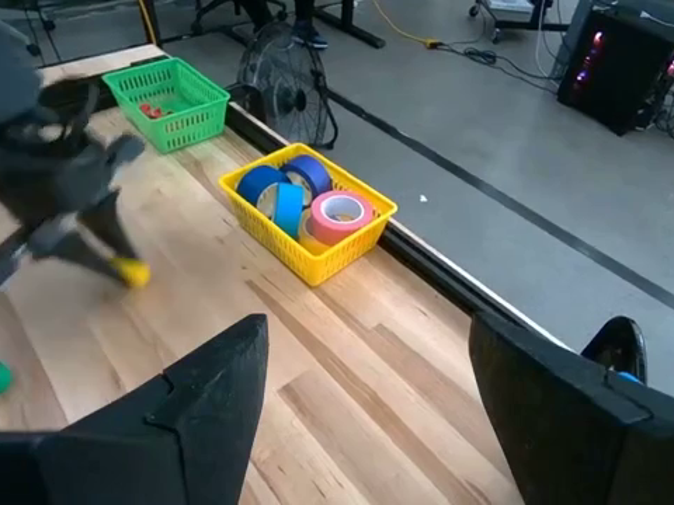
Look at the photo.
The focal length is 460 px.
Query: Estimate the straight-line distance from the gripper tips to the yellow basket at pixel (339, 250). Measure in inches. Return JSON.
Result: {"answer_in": 11.9}
